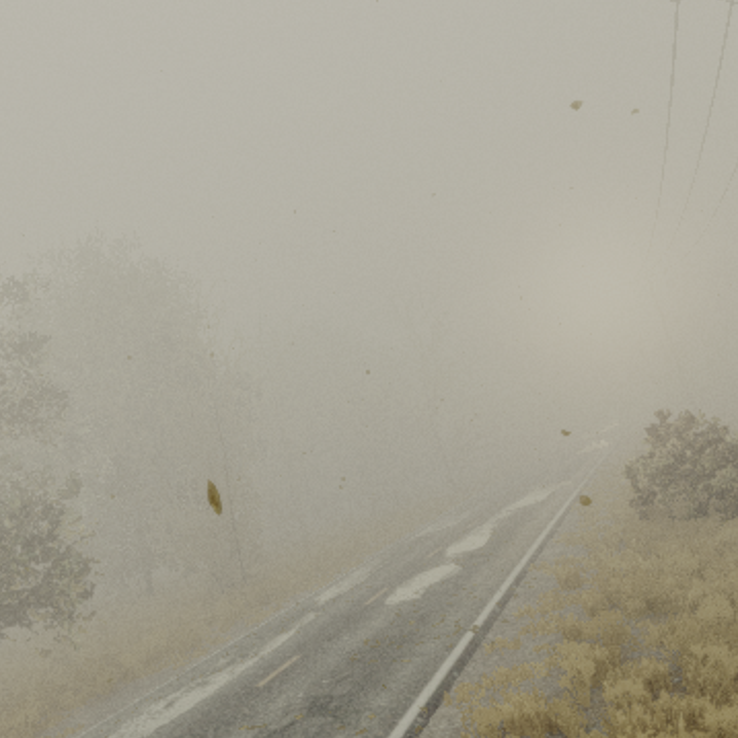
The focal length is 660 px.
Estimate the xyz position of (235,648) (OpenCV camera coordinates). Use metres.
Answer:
(-3.31, 6.88, 15.99)

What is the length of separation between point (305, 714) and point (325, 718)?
19.4 inches

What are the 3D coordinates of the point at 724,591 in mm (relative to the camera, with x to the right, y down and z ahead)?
(5700, 3597, 10806)

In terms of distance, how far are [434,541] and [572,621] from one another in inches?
542

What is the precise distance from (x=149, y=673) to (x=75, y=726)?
3055 millimetres

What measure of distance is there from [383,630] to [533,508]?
14083mm

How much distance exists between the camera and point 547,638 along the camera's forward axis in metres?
11.3

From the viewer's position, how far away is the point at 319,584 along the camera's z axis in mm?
22486

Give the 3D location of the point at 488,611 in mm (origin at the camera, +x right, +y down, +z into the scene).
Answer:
(2371, 4912, 13333)

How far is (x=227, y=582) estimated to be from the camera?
26919 mm

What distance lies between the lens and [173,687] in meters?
13.8

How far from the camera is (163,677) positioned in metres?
16.0

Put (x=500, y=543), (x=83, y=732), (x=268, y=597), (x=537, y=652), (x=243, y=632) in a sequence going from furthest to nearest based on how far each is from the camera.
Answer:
1. (x=268, y=597)
2. (x=500, y=543)
3. (x=243, y=632)
4. (x=83, y=732)
5. (x=537, y=652)

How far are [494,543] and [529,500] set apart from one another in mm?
9072

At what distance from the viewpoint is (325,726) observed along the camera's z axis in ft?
30.5

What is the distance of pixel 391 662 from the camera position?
450 inches

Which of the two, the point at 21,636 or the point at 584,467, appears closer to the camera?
the point at 21,636

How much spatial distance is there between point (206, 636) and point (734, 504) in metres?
15.0

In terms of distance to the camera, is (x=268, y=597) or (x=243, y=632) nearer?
(x=243, y=632)

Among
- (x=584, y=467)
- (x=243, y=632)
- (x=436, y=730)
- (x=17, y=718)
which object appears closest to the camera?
(x=436, y=730)

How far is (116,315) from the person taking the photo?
29912 mm

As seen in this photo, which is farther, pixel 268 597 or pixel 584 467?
pixel 584 467

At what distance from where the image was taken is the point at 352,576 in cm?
2197
